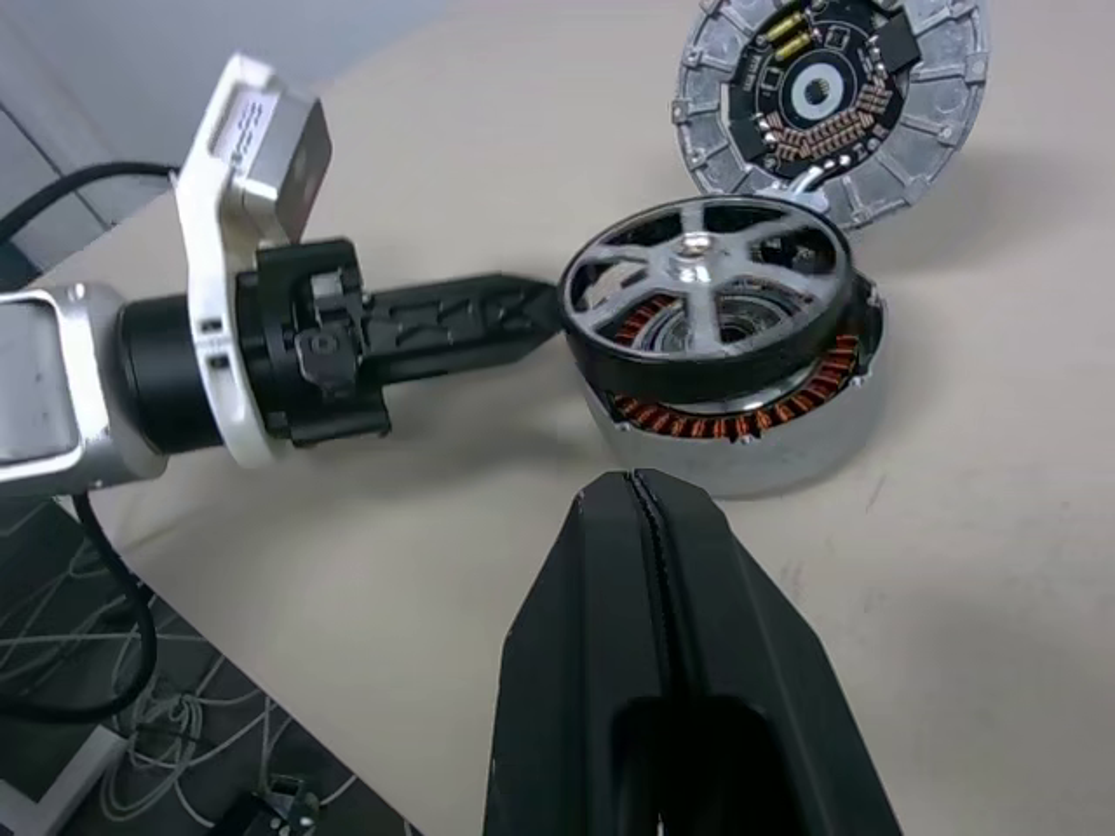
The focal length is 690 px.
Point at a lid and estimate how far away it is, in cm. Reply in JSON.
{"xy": [833, 105], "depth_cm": 21.1}
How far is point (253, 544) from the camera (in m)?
0.254
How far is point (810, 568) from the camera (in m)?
0.176
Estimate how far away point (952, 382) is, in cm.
19.9
